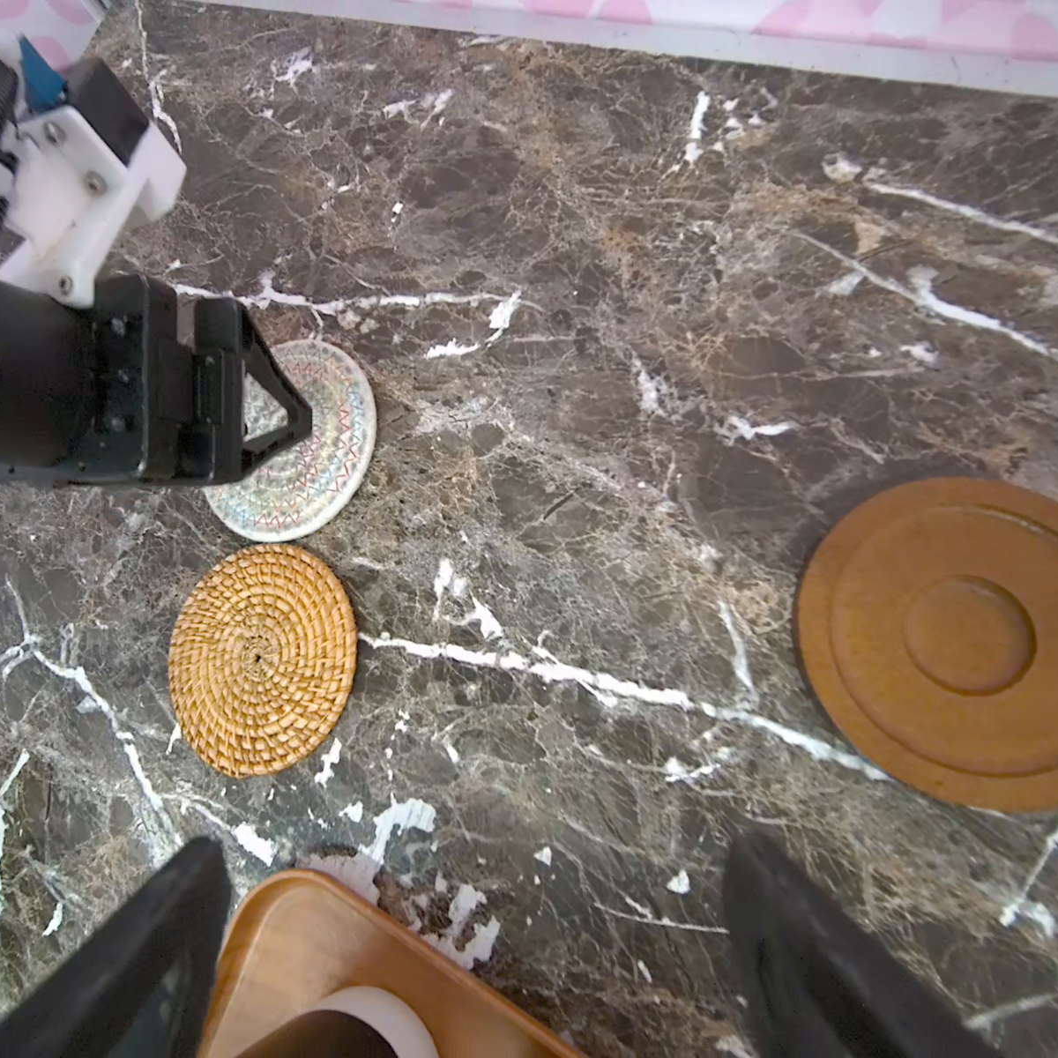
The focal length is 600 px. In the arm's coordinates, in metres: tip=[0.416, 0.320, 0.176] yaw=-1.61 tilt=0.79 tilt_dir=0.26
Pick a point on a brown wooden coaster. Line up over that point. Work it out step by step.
Brown wooden coaster: pixel (984, 641)
Spot straight below the gripper: (580, 770)
Error right in the picture ≈ 0.146 m
Error up in the picture ≈ 0.044 m
Picture right, in the arm's axes = (cos(yaw), sin(yaw)) = (cos(-1.61), sin(-1.61)) = (-0.039, -0.999)
Picture up, in the arm's axes = (-sin(yaw), cos(yaw)) = (0.999, -0.039)
Move = error right * picture right + error up * picture up = 0.146 * (-0.039, -0.999) + 0.044 * (0.999, -0.039) = (0.038, -0.148) m
Goal = tip + move = (0.416, 0.320) + (0.038, -0.148) = (0.454, 0.172) m
Distance to move = sqrt(0.038^2 + (-0.148)^2) = 0.153 m
Lined up to begin with (within 0.02 m)? 0.153 >= 0.02, so no
